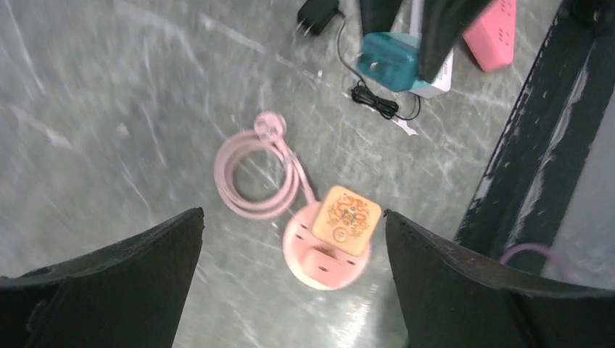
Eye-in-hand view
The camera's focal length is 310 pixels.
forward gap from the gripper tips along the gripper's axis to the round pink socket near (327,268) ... 5 cm
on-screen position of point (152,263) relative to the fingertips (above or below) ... below
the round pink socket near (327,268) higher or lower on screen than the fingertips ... lower
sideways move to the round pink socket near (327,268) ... right by 3 cm
